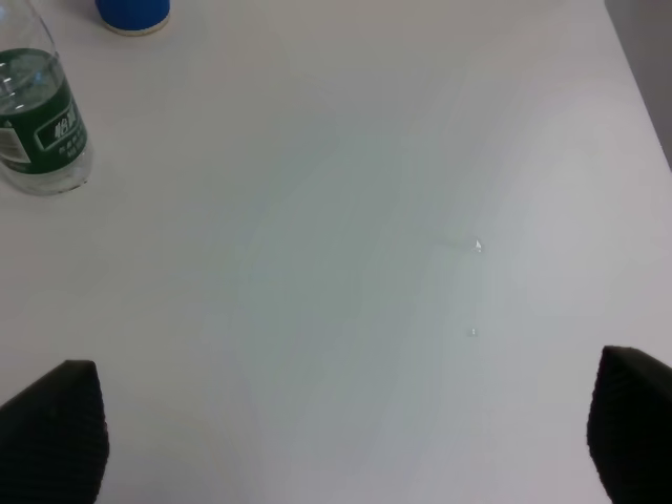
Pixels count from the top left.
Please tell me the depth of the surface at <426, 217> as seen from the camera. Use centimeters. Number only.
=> 44.5
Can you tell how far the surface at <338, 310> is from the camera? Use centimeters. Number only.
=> 39.7
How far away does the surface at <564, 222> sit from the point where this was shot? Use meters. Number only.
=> 0.451
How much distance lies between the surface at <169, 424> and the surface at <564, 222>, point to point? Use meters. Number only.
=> 0.297
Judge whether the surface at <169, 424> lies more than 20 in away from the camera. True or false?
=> false
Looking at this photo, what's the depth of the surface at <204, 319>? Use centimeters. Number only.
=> 38.8
